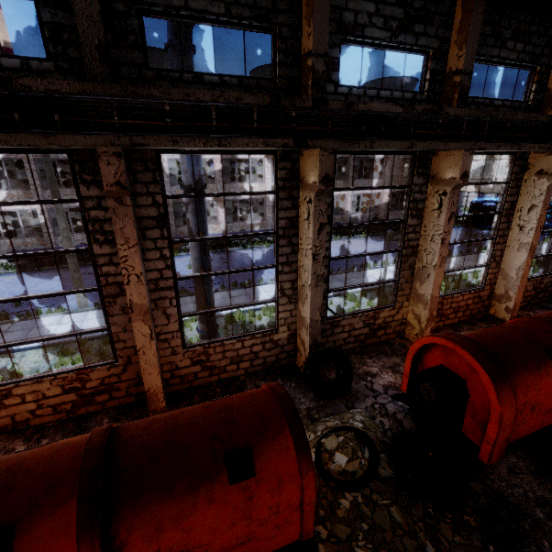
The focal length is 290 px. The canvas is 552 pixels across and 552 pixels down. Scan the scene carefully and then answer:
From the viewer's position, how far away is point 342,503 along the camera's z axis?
214 inches

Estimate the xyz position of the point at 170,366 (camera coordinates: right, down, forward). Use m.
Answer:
(-2.96, 2.51, 8.10)

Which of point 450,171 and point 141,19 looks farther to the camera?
point 450,171

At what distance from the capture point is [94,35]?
5.05 meters

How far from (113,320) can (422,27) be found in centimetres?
1091

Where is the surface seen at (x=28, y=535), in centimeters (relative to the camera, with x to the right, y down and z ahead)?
(-301, 316, 351)

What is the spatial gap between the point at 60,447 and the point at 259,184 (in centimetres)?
2521

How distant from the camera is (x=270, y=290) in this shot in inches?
662

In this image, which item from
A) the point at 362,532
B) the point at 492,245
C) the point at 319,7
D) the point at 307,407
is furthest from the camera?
the point at 492,245

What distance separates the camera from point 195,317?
1325 centimetres

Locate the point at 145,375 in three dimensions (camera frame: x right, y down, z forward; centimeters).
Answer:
(-319, 242, 707)

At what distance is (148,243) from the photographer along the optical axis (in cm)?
690

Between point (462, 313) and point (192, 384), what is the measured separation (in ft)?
35.3

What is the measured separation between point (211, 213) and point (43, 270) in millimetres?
19270

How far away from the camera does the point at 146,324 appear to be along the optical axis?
6.68m

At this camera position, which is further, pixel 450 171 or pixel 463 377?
pixel 450 171

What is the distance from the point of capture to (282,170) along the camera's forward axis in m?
7.55

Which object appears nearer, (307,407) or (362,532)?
(362,532)

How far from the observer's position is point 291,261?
8472 millimetres

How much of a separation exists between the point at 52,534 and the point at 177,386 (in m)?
4.81

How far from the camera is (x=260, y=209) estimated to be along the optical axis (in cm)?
3844

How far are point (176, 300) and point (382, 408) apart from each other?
6.05 metres

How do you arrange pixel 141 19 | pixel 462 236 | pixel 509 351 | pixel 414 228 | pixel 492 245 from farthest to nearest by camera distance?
pixel 462 236, pixel 492 245, pixel 414 228, pixel 509 351, pixel 141 19
